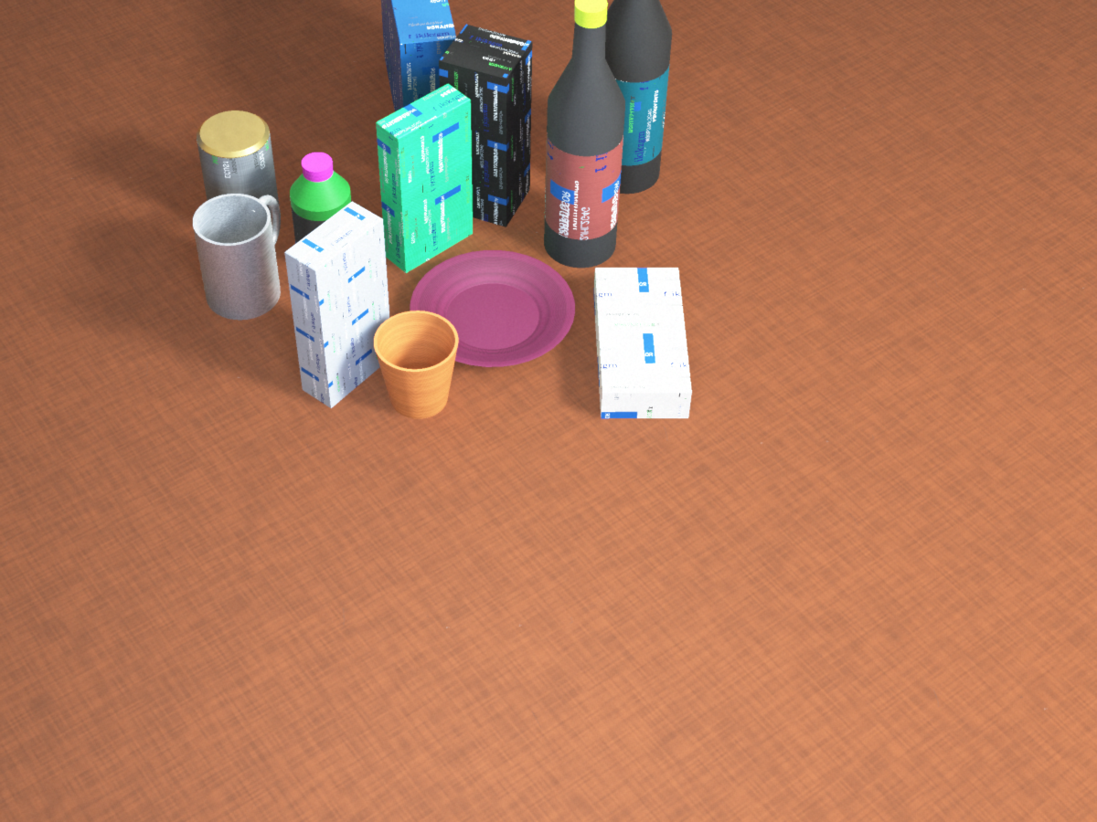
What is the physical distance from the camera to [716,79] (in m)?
1.995

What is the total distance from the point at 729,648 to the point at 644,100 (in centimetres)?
60.4

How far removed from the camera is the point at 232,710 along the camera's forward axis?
1421 millimetres

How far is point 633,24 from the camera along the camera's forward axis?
1708 millimetres

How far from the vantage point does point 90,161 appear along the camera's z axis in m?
1.877

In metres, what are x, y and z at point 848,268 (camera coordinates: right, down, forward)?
(0.314, -0.150, 1.789)

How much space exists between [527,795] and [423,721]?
0.109 meters

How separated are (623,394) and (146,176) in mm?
613

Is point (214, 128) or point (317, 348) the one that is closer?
point (317, 348)

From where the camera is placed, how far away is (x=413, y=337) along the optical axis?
1639 millimetres

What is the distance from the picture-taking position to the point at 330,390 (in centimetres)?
162.6

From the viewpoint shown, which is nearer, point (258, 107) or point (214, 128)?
point (214, 128)

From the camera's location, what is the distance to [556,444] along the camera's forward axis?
1620 millimetres

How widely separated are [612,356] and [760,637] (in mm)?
323

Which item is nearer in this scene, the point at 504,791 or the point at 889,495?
the point at 504,791

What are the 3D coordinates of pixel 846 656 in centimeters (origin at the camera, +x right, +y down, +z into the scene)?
(25.5, 21.1, 146.9)

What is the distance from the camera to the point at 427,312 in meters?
1.621
